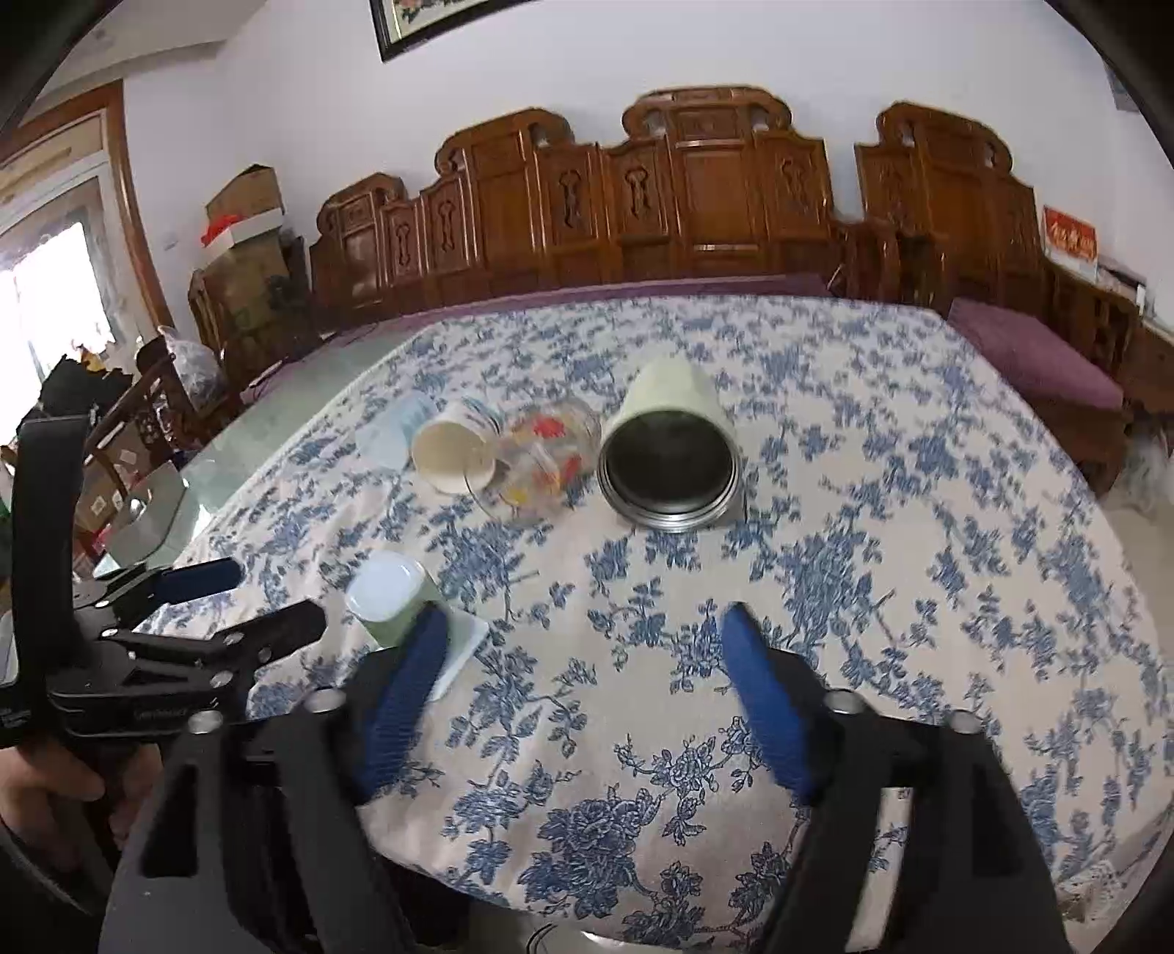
> I'm curious how wide the white paper cup at [454, 445] is. [cm] Return JSON.
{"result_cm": 9}
> The blue floral cloth or the white paper cup at [454, 445], farther from camera? Return JSON.
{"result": "white paper cup"}
